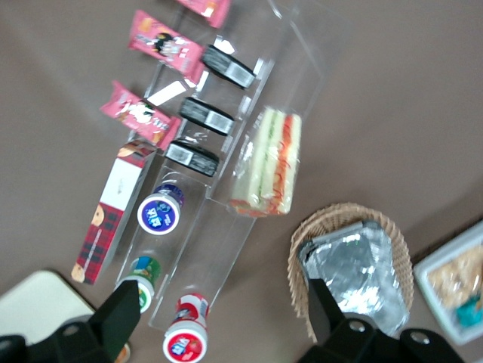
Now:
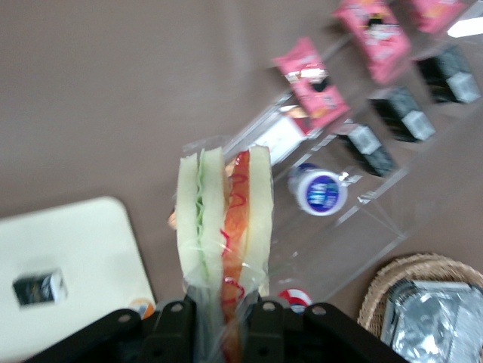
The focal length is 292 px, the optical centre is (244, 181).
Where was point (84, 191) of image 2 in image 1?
[19, 273]
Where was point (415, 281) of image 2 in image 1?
[314, 239]
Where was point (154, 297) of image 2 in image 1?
hidden
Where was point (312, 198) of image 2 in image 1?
[152, 222]
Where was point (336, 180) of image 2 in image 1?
[165, 200]
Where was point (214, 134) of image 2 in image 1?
[97, 184]
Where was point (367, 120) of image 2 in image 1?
hidden
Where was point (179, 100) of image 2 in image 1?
[55, 170]
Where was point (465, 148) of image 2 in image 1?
[316, 102]
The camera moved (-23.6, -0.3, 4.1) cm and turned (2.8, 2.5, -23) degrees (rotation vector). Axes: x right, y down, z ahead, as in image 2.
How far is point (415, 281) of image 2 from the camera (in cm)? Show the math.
In image 1: (314, 239)
Lens distortion: small
Without the rotation = (314, 239) rotated by (-2.8, -2.5, 23) degrees = (271, 274)
Parallax in x = 271 - 415 = -144 px
Pixels from centre = 271 - 244 = 27 px
Depth = (focal length * move right - pixels from centre * move ahead) / parallax = (292 * (-23.6) - 27 * 4.1) / (-144) = (-6891.2 - 110.7) / (-144) = -7001.9 / (-144) = 48.6 cm
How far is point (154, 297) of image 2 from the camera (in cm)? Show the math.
In image 1: hidden, so can't triangulate
Estimated depth ≈ 55.2 cm
